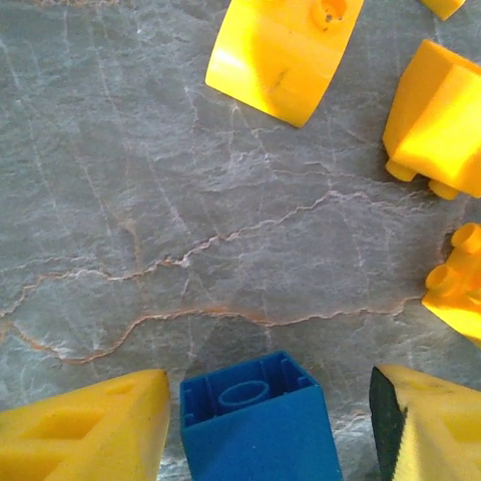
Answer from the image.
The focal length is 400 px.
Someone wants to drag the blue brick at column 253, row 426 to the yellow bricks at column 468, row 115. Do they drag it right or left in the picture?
right

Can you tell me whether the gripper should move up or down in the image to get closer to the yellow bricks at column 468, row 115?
up

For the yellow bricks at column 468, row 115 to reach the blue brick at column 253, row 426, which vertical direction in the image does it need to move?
down

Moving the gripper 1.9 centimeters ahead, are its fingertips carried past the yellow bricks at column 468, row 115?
no

